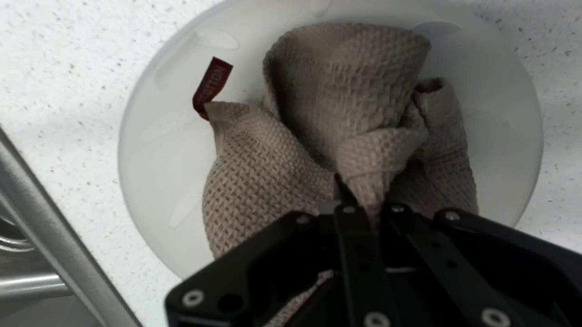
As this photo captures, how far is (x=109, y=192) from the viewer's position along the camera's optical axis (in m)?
0.27

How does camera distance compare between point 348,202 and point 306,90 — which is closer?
point 348,202

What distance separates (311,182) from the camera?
0.16 m

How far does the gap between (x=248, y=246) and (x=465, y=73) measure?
190 mm

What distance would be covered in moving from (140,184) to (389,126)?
124 millimetres

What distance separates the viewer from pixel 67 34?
206mm

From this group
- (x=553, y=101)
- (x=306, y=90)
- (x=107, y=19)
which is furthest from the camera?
(x=553, y=101)

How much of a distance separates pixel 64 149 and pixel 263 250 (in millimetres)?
222

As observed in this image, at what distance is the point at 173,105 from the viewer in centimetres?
17.5

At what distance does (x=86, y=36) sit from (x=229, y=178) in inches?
5.46

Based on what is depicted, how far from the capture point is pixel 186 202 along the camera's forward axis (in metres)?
0.20

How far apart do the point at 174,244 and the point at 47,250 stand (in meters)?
0.20

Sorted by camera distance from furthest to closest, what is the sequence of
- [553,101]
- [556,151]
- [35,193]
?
[35,193]
[556,151]
[553,101]

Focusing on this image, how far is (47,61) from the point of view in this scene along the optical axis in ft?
0.71

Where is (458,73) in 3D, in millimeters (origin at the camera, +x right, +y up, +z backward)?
(108, 57, -218)

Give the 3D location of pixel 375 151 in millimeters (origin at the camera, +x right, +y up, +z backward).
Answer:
(33, 3, -133)

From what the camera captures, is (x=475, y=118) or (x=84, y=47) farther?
(x=475, y=118)

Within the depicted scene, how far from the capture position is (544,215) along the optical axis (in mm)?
283

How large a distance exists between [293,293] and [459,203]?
87 mm

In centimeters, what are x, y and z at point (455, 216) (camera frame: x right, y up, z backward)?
(5.7, -2.0, -11.8)

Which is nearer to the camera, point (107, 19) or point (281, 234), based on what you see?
point (281, 234)

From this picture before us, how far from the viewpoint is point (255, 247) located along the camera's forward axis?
10.4 cm

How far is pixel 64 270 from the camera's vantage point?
32.0 centimetres
